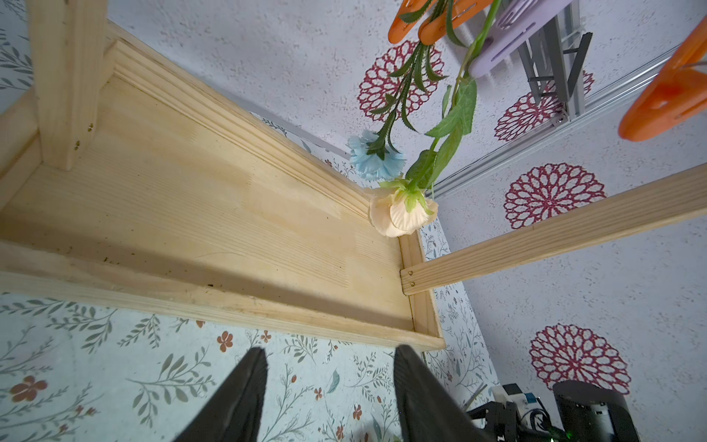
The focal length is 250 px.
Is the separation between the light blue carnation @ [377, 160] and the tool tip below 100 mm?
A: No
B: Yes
A

